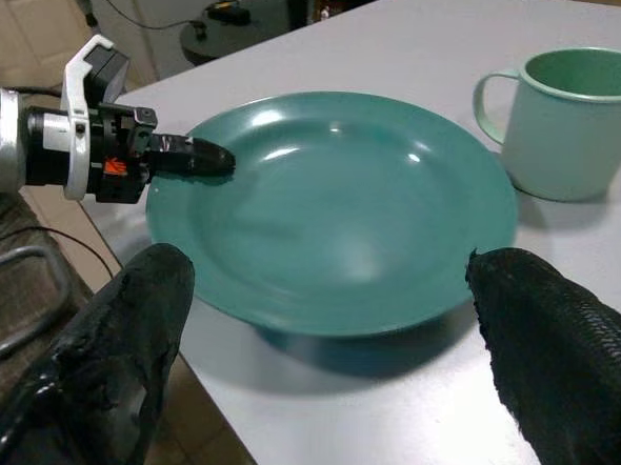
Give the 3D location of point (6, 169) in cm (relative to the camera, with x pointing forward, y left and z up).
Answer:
(23.1, 16.6, 3.4)

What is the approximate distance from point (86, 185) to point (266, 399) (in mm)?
163

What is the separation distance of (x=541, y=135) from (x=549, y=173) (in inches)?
1.09

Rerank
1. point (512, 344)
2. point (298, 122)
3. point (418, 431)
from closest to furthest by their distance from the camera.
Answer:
point (512, 344), point (418, 431), point (298, 122)

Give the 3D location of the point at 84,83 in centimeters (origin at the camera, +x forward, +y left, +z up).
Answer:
(27.2, 14.5, 9.5)

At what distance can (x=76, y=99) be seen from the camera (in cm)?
25.6

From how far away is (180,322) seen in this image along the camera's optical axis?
0.088 m

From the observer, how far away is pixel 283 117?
1.106 ft

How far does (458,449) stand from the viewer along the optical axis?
0.189 meters

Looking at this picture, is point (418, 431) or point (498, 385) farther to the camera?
point (418, 431)

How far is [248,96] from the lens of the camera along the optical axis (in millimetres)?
469

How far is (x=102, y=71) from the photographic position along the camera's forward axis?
280 millimetres

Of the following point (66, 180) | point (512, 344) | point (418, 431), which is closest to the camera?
point (512, 344)

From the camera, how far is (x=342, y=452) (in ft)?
0.640

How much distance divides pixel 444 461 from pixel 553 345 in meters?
0.144

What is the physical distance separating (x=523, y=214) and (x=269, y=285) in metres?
0.181

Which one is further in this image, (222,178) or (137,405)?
(222,178)

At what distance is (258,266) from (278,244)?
0.022m

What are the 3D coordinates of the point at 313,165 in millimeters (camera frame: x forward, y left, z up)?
(327, -2, 51)

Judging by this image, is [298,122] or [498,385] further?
[298,122]

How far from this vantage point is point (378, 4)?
65.9 cm

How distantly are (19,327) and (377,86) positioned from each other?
58.7 cm

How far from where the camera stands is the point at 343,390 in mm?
215
